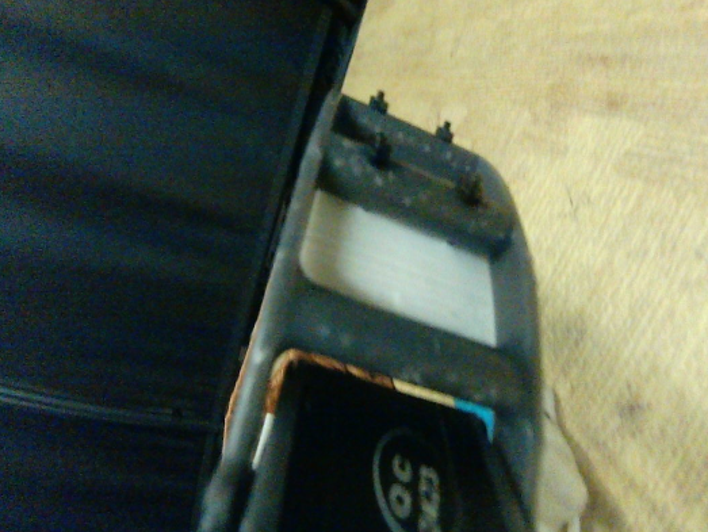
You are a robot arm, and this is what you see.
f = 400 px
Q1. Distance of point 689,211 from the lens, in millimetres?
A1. Point 689,211 sits about 134 millimetres away.

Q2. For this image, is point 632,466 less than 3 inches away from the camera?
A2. no

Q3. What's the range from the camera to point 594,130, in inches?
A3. 6.7 inches from the camera.

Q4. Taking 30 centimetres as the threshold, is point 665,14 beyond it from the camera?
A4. no

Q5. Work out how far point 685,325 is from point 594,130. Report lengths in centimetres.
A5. roughly 8.8 centimetres

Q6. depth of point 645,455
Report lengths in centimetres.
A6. Point 645,455 sits about 13.3 centimetres away.

